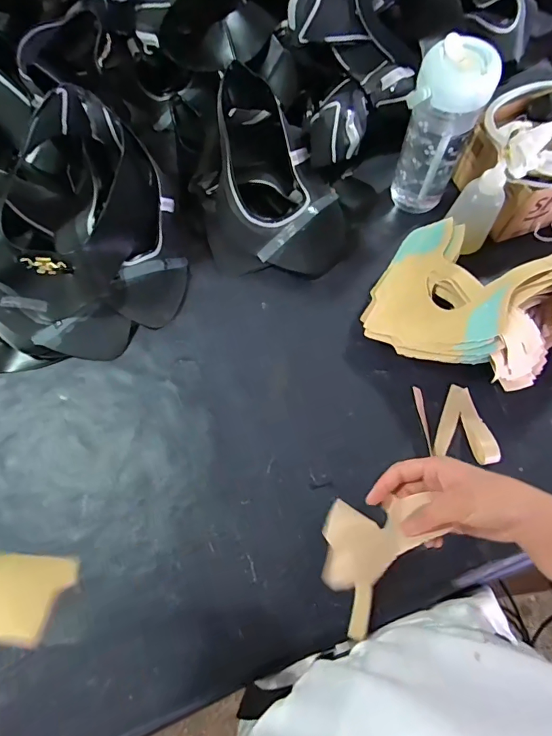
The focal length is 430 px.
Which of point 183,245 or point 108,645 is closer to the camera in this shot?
point 108,645

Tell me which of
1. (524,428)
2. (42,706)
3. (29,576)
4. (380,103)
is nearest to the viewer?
(29,576)

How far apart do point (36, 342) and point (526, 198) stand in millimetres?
677

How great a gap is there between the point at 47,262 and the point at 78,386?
16.3 cm

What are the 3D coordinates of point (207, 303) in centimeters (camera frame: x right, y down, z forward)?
(-9.8, -9.2, 61.7)

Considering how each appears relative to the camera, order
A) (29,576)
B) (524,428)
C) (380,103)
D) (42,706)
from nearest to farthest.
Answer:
(29,576) < (42,706) < (524,428) < (380,103)

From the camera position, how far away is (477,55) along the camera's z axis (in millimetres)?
483

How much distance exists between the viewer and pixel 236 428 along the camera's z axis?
55.0 cm

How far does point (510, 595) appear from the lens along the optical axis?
0.629 metres

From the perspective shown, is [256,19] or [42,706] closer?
[42,706]

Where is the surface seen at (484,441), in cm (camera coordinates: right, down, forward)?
(25.0, 8.9, 52.0)

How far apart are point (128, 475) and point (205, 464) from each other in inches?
3.80

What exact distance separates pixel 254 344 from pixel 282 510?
0.722 ft

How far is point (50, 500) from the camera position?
0.528 metres

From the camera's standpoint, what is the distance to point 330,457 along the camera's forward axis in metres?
0.539

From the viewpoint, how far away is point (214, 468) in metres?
0.534

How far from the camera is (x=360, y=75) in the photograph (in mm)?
661

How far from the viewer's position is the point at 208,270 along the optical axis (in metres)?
0.637

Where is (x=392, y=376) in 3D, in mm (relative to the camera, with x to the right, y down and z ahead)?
(153, 11, 568)

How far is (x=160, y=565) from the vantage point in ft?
1.643

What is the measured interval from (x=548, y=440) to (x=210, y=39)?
0.768 metres

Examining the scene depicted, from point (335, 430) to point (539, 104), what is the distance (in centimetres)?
52.7

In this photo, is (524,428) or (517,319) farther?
(524,428)
